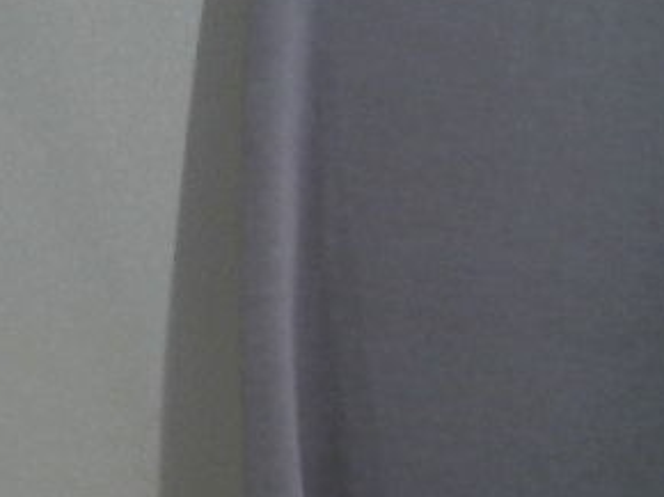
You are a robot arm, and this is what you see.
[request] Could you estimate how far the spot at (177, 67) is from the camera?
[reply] 18.1 centimetres.
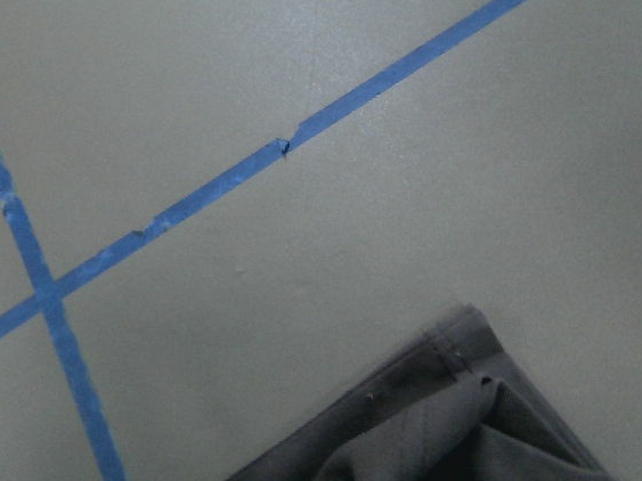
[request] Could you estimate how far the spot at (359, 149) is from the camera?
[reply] 23.7 centimetres.
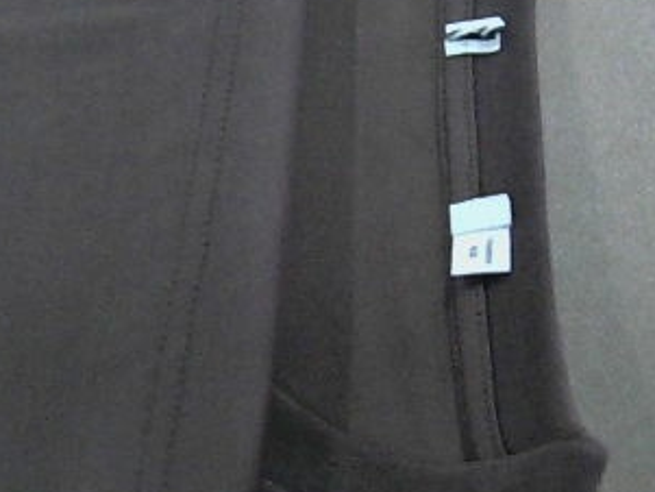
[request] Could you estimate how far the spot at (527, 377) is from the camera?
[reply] 20.0 centimetres.
